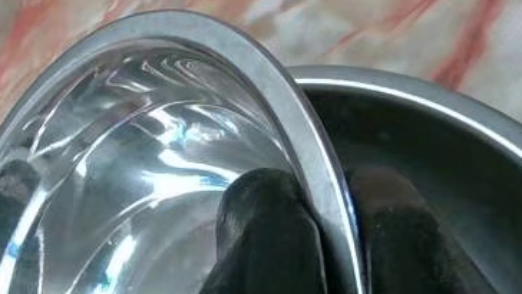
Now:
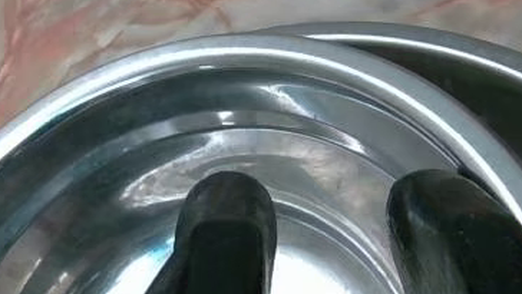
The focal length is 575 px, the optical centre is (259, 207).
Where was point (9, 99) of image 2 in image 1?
out of view
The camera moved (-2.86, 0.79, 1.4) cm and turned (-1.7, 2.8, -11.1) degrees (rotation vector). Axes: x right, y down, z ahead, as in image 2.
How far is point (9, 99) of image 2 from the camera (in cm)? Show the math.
Same point in image 1: out of view, so can't triangulate
Estimated depth ≈ 24.4 cm
